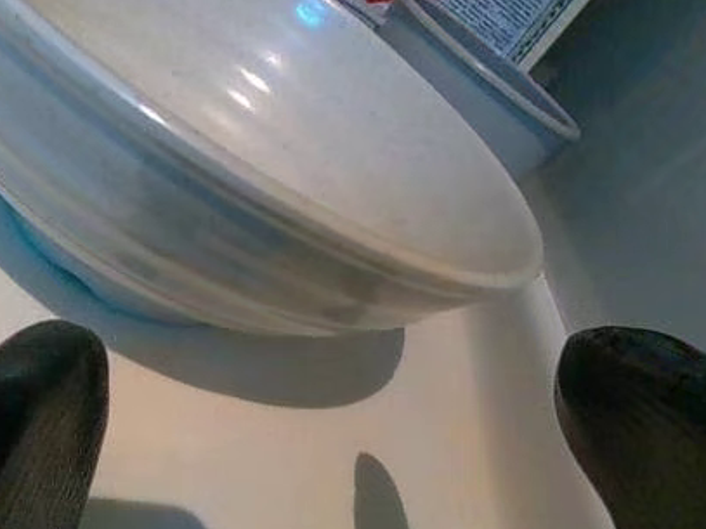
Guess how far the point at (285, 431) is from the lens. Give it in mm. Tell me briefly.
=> Close to 162 millimeters.
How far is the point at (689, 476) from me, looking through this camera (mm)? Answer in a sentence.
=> I'd estimate 77 millimeters.
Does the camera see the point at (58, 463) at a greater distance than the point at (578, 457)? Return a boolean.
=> false
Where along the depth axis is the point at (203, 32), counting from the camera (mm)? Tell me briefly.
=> Around 215 millimeters.
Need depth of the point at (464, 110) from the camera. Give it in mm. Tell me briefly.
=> 237 millimeters.
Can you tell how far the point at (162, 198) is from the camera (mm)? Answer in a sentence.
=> The depth is 91 millimeters.
